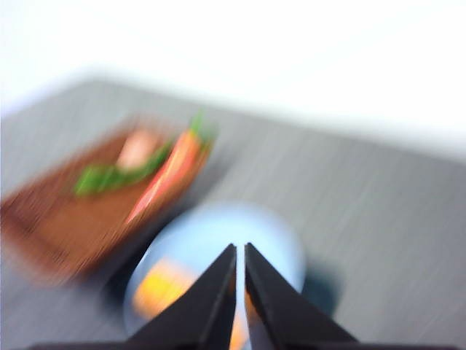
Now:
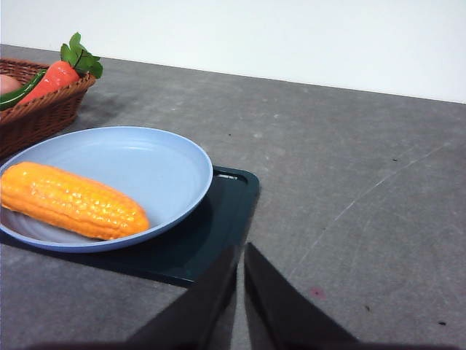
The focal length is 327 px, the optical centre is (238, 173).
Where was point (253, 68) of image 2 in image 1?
[346, 131]
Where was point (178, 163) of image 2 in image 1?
hidden
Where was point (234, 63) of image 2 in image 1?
[327, 125]
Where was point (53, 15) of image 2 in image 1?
[171, 72]
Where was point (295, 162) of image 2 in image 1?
[377, 271]
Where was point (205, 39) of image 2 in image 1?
[302, 102]
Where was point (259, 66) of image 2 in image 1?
[353, 130]
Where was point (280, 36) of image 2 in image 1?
[378, 105]
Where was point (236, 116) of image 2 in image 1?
[323, 198]
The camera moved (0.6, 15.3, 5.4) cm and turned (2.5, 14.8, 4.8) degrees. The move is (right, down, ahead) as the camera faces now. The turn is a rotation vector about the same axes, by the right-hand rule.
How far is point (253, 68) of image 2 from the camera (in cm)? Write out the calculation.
Match in image 1: (346, 131)
Lens distortion: small
With the camera's turn undone = (346, 131) rotated by (-2.5, -14.8, -4.8) degrees = (255, 142)
Disparity in y = 142 - 68 = 74 px
Pixels from centre = 142 - 173 = -31 px
Depth = (focal length · move down - pixels from centre · move ahead) / disparity = (327 · 15.3 - (-31) · 5.4) / 74 = (5003.1 - (-167.4)) / 74 = 5170.5 / 74 = 69.9 cm
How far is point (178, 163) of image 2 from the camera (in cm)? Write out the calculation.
Match in image 1: hidden, so can't triangulate
Depth ≈ 37.5 cm
